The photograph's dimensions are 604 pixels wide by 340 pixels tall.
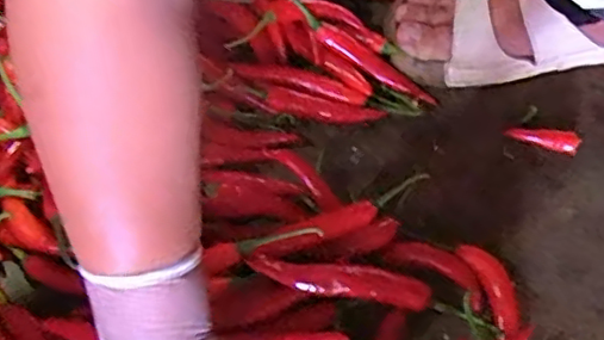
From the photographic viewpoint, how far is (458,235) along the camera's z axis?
0.532m

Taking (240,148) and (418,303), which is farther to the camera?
(240,148)

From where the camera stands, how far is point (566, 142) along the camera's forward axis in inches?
21.81

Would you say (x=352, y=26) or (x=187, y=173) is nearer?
(x=187, y=173)

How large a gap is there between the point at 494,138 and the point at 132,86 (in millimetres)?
342

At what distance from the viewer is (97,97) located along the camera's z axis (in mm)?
312

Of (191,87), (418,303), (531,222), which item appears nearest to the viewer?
(191,87)

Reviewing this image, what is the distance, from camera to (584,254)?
1.749ft

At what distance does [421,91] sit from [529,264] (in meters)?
0.164

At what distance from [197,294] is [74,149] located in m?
0.112

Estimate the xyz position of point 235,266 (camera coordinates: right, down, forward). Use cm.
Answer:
(-4.7, 6.8, 48.7)

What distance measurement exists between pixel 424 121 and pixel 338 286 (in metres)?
0.163

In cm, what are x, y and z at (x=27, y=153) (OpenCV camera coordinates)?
(-20.4, -1.3, 50.9)

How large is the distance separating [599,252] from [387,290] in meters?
0.175

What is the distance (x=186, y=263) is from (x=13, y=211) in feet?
0.536

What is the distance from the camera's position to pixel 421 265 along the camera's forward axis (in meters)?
0.513

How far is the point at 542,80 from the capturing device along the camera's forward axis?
0.589 metres

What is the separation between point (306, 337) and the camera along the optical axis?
483mm

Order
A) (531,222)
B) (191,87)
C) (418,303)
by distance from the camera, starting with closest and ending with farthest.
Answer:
(191,87), (418,303), (531,222)

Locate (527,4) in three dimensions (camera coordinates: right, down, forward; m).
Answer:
(0.181, -0.133, 0.542)

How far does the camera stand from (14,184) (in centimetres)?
51.9

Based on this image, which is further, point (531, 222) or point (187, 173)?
point (531, 222)

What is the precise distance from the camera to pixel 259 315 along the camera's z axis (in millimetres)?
494
